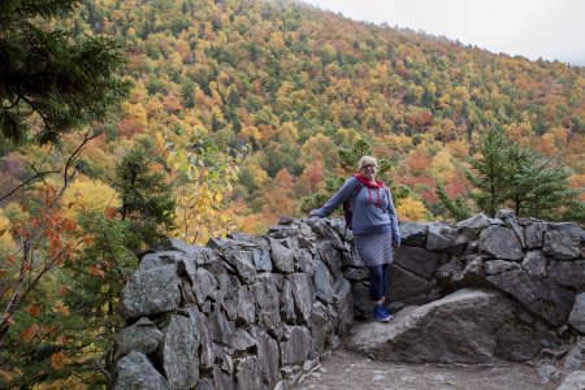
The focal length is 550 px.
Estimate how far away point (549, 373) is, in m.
6.264
